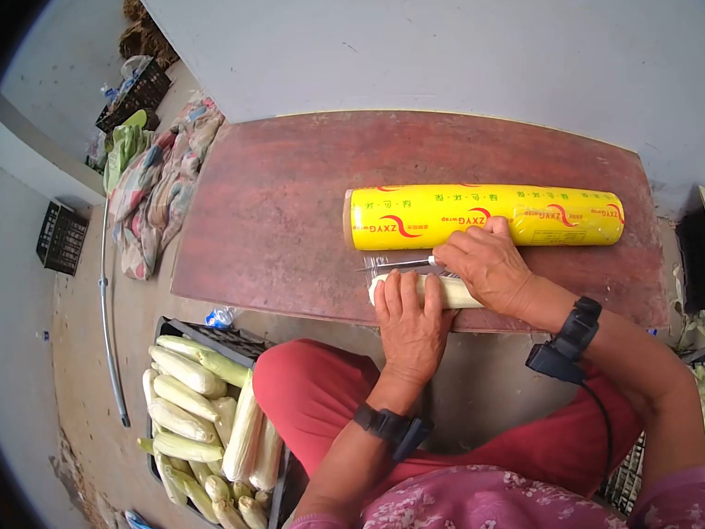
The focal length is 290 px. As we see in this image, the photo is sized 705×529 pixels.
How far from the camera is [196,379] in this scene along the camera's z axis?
413 millimetres

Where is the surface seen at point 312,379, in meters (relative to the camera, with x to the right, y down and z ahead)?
(-0.050, 0.134, 0.315)

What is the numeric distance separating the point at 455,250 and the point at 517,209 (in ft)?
0.352

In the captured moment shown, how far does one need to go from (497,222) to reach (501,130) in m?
0.263

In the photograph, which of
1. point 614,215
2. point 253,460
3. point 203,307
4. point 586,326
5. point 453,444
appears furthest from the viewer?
point 203,307

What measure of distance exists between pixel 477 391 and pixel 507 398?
8.4cm

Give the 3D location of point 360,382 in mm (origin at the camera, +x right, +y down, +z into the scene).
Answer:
(8, 167, 384)

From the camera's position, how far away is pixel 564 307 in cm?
23.2

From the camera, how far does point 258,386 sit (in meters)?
0.323

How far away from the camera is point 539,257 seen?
364 millimetres

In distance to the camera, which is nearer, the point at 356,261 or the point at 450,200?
the point at 450,200

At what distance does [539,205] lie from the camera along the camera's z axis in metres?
0.303

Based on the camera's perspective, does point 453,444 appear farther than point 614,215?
Yes

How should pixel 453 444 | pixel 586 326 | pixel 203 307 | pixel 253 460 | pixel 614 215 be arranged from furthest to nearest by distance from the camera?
pixel 203 307 → pixel 453 444 → pixel 253 460 → pixel 614 215 → pixel 586 326

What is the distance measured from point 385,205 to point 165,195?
87.3cm

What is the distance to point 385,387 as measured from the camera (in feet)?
1.076

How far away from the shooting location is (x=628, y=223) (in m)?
0.334

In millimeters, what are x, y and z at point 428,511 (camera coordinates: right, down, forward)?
(65, 254, 204)

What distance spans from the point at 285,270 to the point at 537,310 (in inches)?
14.22

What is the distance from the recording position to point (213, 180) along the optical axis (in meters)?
0.533

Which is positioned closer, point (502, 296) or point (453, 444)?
point (502, 296)

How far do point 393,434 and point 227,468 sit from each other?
271 millimetres

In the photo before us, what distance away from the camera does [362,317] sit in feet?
1.334
